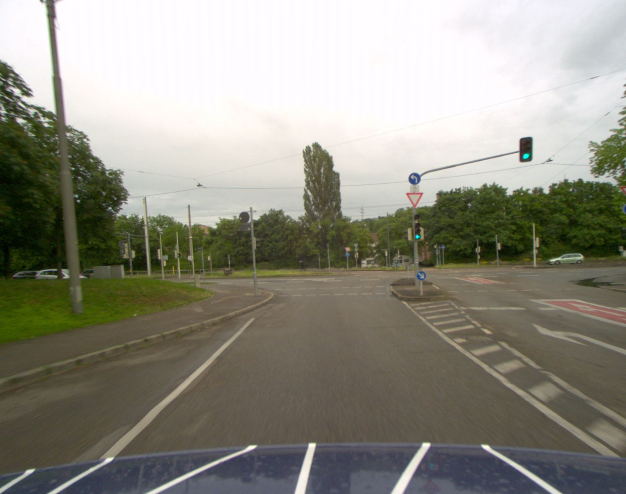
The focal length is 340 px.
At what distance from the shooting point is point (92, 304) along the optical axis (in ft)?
36.1

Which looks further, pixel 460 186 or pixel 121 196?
pixel 460 186

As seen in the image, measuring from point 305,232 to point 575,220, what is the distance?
148 feet

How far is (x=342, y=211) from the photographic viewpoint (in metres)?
67.4

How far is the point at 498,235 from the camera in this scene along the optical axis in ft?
174

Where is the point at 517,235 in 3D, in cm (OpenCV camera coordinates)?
(3209, -165, 5343)

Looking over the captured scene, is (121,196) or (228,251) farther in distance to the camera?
(228,251)

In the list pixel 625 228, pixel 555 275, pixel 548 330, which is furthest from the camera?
pixel 625 228

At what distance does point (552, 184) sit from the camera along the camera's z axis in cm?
5816

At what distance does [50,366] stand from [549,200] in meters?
67.4

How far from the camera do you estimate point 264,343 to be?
7363 millimetres

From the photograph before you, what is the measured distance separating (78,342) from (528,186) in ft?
210

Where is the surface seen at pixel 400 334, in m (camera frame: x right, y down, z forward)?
(2.05, 2.08, 7.78)

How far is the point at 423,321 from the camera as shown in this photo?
30.8 feet

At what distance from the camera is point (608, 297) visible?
13.5 metres

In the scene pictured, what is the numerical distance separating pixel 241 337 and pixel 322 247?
55.4m

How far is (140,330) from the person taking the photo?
8.86 meters

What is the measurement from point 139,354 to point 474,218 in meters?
56.7

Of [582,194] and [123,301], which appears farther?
[582,194]

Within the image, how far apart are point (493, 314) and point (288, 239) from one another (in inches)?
1959

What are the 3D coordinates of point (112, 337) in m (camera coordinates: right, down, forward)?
(-4.84, 2.20, 7.96)

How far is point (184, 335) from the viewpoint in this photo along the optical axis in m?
8.14

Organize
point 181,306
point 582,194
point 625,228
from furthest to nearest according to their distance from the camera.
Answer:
point 582,194 → point 625,228 → point 181,306
